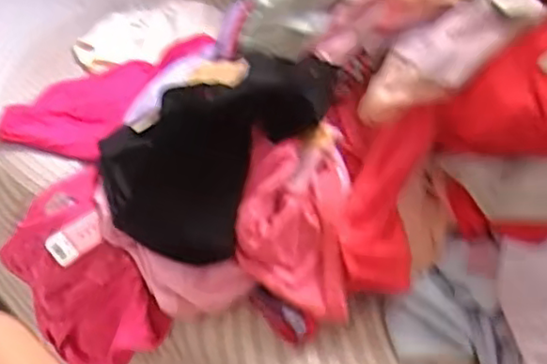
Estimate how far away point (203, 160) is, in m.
0.59
